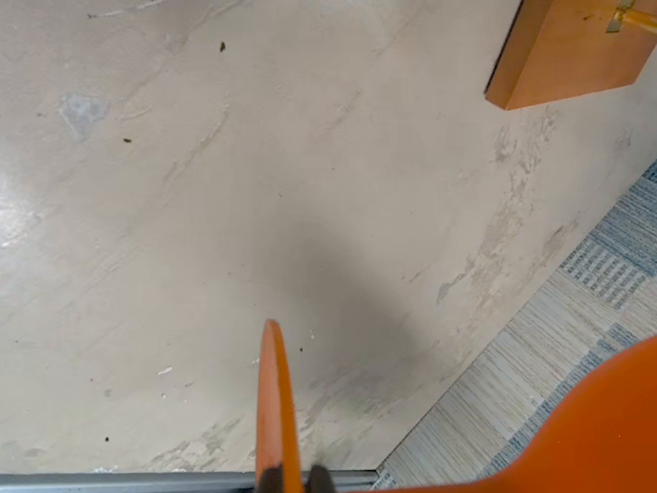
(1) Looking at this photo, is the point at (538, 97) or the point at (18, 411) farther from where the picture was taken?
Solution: point at (538, 97)
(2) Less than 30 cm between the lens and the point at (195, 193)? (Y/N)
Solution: Y
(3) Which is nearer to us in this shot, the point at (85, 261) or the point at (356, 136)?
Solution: point at (85, 261)
